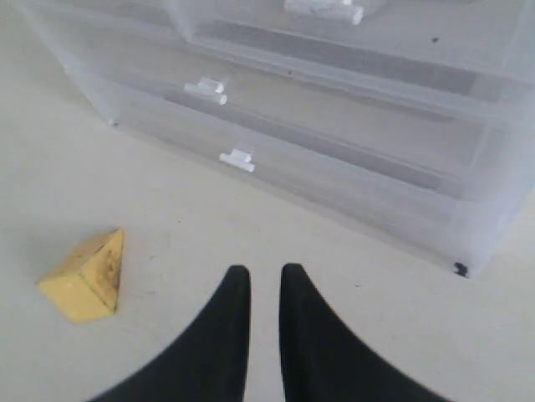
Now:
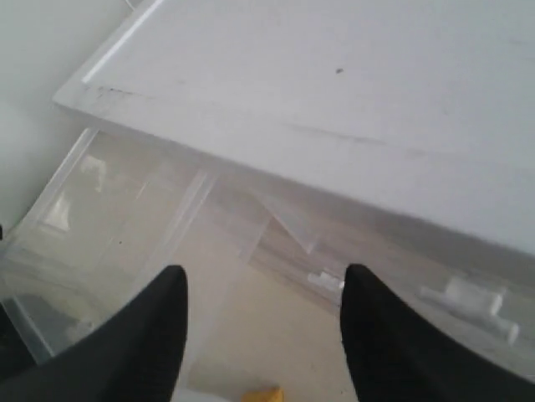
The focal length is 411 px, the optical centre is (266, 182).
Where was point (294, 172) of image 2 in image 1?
out of view
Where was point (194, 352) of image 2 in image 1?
[31, 216]
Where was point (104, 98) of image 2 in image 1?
out of view
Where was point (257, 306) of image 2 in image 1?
[104, 168]
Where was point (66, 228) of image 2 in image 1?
out of view
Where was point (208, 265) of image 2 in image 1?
[49, 139]
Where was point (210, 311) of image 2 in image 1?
[50, 179]
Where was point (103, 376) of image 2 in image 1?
on the gripper
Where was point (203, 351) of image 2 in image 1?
[42, 214]
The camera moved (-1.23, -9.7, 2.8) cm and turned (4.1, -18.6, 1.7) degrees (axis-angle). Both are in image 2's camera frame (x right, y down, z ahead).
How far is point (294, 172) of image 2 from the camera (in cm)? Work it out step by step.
Same point in image 1: out of view, so can't triangulate
Depth ≈ 12.3 cm
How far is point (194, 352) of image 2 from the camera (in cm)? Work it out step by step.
Same point in image 1: (31, 216)
Lens distortion: small
Corrected for the turn = (31, 216) rotated by (-4.1, 18.6, -1.7) degrees = (185, 245)
Shift in y = 245 - 352 = -107 px
Pixels from centre = 245 - 182 = 63 px
Depth = (focal length × move down - pixels from centre × move ahead) / shift = (411 × (-9.7) - 63 × 2.8) / (-107) = (-3986.7 - 176.4) / (-107) = -4163.1 / (-107) = 38.9 cm
